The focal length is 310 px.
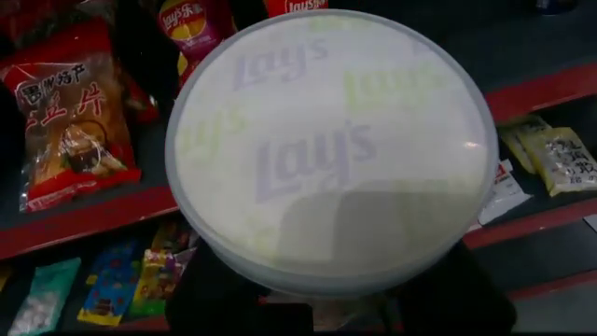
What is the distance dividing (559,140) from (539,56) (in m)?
0.524

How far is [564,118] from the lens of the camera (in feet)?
2.696

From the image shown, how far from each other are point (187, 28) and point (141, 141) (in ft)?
0.637

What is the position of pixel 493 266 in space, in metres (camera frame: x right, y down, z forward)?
(0.658, 0.308, 1.011)

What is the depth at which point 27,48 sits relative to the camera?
0.474 metres

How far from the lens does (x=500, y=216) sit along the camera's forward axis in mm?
698

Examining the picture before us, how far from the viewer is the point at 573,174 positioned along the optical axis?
707 millimetres

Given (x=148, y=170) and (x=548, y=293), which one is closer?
(x=148, y=170)

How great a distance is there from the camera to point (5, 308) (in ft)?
2.722

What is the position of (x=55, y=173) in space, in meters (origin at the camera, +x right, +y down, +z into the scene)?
(-0.350, -0.003, 0.429)

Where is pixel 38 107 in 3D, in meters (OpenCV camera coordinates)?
(-0.400, -0.104, 0.458)

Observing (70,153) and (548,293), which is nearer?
(70,153)

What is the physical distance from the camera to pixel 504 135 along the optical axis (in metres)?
0.820

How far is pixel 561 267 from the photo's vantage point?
0.982 metres

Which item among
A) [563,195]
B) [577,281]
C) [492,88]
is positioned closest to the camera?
[492,88]

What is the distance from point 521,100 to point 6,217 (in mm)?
743

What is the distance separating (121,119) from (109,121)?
0.023 m

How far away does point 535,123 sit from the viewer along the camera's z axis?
0.827 metres

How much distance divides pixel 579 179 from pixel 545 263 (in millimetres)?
443

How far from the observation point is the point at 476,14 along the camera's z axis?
506 millimetres

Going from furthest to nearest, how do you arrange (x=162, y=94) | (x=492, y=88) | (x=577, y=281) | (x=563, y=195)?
(x=577, y=281), (x=563, y=195), (x=162, y=94), (x=492, y=88)

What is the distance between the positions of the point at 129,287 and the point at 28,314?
26.1 cm

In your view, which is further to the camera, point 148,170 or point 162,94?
point 162,94
